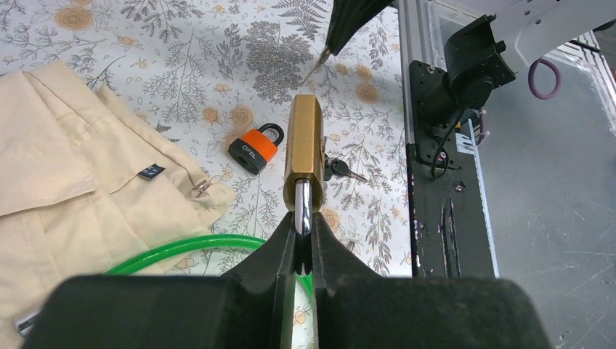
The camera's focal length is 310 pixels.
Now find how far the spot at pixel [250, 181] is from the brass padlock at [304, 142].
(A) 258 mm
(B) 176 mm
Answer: (A) 258 mm
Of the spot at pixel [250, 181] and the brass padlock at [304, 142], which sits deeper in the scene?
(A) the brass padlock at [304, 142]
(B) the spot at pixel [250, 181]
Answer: (B) the spot at pixel [250, 181]
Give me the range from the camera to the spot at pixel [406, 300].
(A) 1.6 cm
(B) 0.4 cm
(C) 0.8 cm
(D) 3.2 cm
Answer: (D) 3.2 cm
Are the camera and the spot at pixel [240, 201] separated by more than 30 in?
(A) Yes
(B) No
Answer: (B) No
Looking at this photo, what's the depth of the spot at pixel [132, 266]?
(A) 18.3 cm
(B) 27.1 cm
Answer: (B) 27.1 cm
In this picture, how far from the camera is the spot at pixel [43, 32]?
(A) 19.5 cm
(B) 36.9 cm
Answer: (B) 36.9 cm
